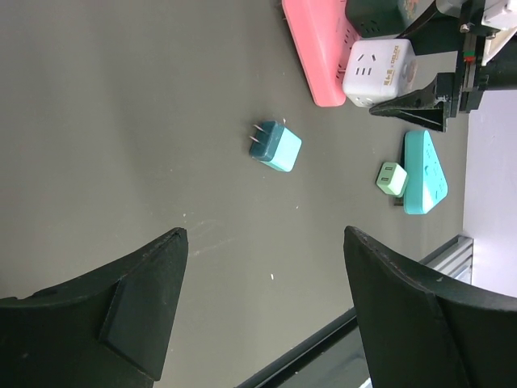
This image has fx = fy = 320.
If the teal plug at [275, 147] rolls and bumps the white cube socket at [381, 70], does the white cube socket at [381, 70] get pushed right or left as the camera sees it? Right
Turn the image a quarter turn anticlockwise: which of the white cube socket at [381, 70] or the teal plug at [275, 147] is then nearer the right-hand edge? The teal plug
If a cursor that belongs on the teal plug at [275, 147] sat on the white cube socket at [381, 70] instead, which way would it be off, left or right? Right
